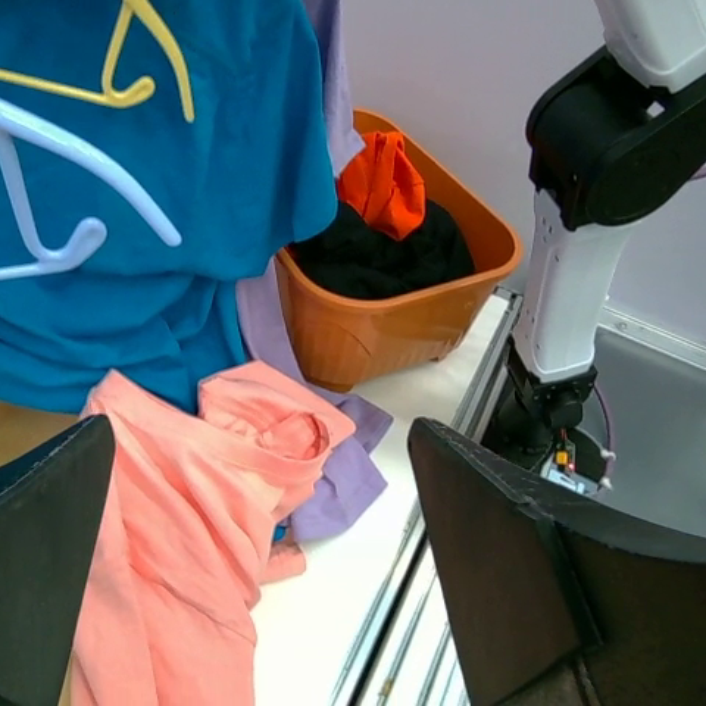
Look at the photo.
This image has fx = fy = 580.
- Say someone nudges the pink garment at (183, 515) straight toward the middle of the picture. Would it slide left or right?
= right
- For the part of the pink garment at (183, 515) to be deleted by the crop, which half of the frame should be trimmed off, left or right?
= left
